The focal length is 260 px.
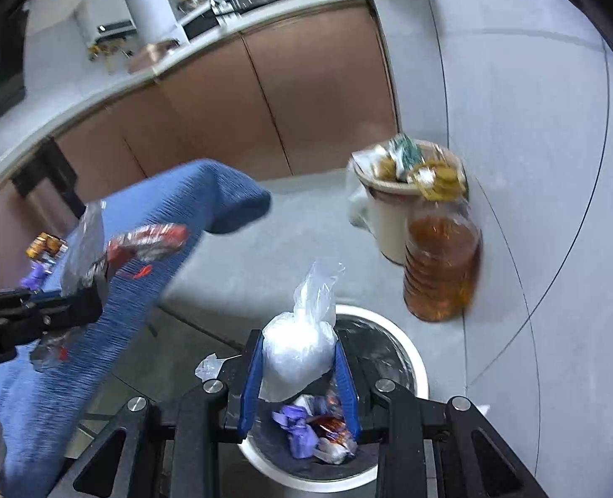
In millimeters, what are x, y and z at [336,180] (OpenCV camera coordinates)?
(124, -286, 1047)

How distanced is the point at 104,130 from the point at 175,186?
0.721m

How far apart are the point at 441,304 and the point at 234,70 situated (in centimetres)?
101.0

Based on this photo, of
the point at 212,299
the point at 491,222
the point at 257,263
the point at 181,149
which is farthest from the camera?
the point at 181,149

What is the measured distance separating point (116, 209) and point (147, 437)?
1.495 feet

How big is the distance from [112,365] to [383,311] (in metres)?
0.586

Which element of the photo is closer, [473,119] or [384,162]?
[473,119]

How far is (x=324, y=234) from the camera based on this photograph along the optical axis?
89.1cm

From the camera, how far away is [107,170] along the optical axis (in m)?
0.678

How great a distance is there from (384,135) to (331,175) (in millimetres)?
286

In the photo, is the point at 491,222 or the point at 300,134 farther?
the point at 300,134

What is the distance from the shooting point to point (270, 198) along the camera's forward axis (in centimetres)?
44.3

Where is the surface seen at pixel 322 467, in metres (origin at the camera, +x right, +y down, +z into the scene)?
(0.025, 0.291, 0.253)

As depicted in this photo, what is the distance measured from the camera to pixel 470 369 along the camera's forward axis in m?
0.418

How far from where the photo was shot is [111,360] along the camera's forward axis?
18.4 cm

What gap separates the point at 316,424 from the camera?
1.165 ft

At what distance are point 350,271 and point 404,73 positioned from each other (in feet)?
1.948

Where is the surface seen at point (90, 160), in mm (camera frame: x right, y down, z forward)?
(-722, -326, 605)

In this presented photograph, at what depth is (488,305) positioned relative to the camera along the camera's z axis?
0.369 metres

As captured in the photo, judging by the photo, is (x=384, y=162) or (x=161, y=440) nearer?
(x=161, y=440)

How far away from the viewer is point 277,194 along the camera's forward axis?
1.173 metres

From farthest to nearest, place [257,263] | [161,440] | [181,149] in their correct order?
[181,149]
[257,263]
[161,440]

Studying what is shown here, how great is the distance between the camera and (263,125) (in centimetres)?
93.1
